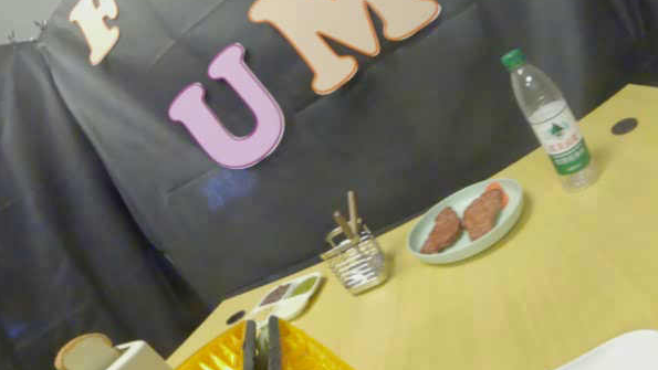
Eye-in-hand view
Query: The surface at (501, 82) vs the surface at (279, 262), which is nearer the lens?
Result: the surface at (501, 82)
Query: is there a pale round plate here
Write 1 for yes and 0 for no.
Result: 1
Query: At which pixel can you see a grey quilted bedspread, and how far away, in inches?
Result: no grey quilted bedspread in view
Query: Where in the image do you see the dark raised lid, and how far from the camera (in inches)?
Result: not visible
Query: Locate the small long dish with one point.
Result: (286, 295)
